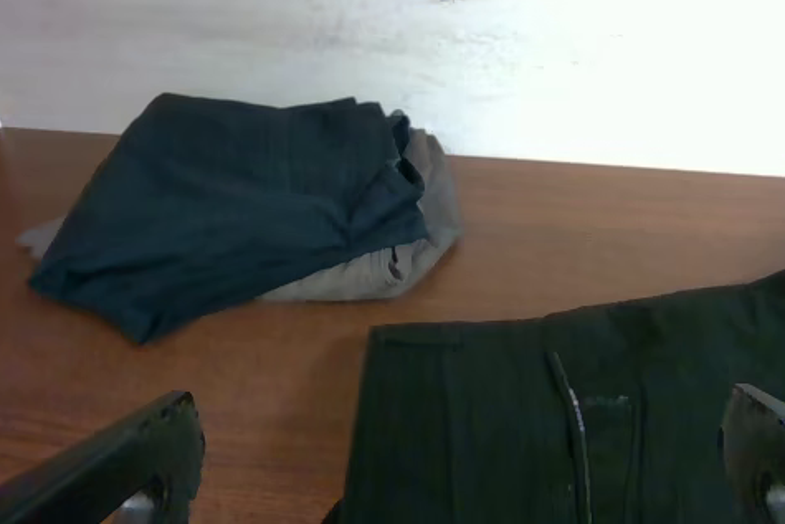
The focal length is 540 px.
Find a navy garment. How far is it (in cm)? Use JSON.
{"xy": [245, 194], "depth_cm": 39.8}
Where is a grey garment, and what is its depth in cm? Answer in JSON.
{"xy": [382, 273], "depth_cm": 36.9}
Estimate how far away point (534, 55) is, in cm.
56.2
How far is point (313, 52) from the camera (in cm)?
56.6
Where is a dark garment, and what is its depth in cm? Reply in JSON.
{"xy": [539, 419], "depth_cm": 30.1}
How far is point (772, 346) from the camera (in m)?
0.366
